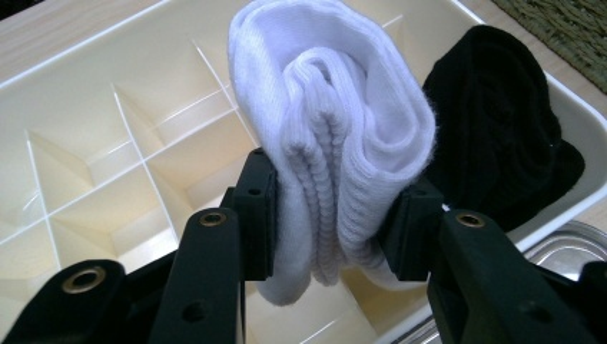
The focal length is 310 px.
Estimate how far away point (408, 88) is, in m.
0.084
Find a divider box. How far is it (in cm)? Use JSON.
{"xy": [92, 129], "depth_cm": 20.8}
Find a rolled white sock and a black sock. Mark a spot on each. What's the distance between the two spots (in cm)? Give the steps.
Rolled white sock: pixel (337, 135), depth ≈ 8.8 cm
Black sock: pixel (501, 122), depth ≈ 12.0 cm
Difference in the image plane ≈ 6.8 cm
Depth difference = 12.0 − 8.8 = 3.2 cm
Total distance = √(difference in the image plane² + depth difference²) = √(6.8² + 3.2²) = 7.5 cm
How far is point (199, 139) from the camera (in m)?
0.178
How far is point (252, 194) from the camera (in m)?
0.082
